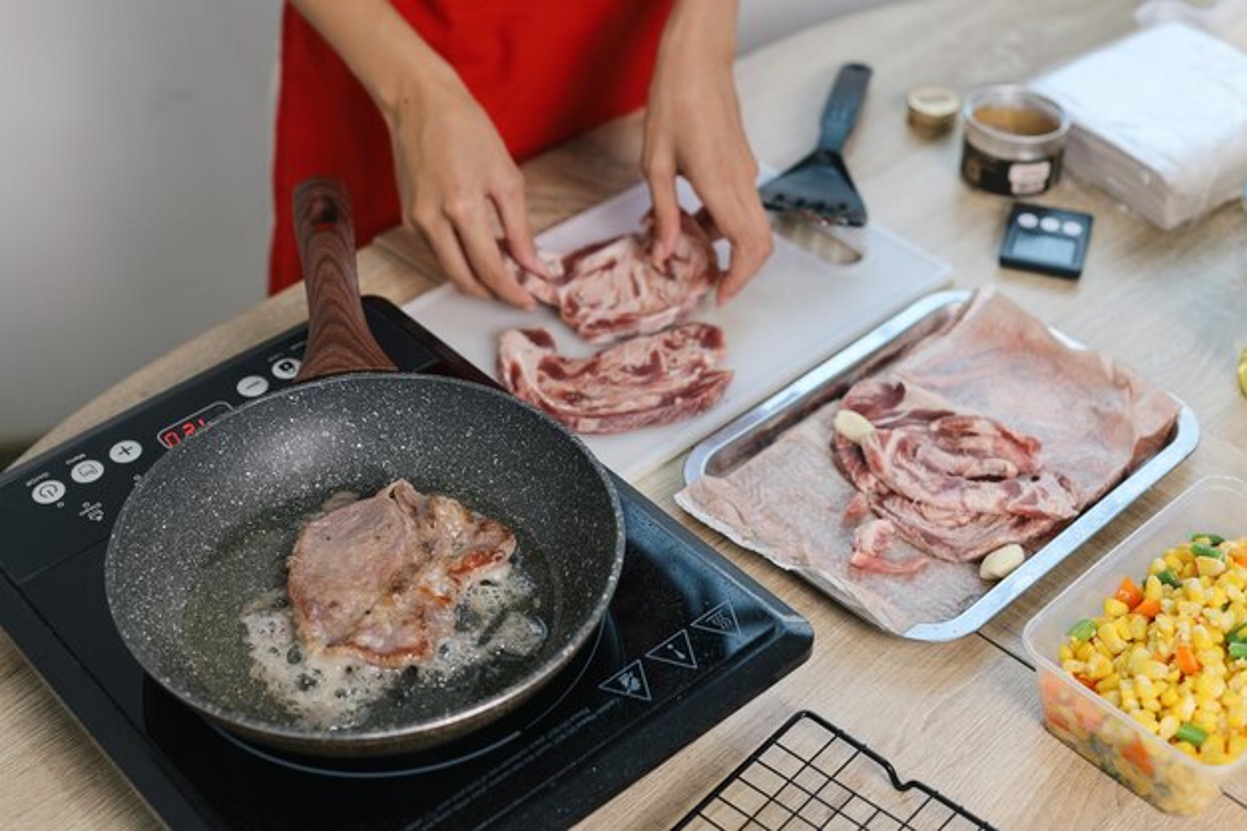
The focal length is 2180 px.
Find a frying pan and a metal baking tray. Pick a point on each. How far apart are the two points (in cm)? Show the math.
Frying pan: pixel (357, 451), depth ~ 109.6 cm
Metal baking tray: pixel (863, 365), depth ~ 123.8 cm
Difference in the image plane ~ 27.3 cm
Depth difference = 123.8 - 109.6 = 14.2 cm
Distance = sqrt(difference in the image plane**2 + depth difference**2) = sqrt(27.3**2 + 14.2**2) = 30.8 cm
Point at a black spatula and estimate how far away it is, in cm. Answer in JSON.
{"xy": [825, 160], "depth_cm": 139.4}
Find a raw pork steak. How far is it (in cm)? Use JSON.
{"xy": [949, 473], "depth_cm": 115.0}
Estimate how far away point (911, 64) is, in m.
1.528
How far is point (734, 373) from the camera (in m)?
1.237
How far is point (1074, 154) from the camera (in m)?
1.404
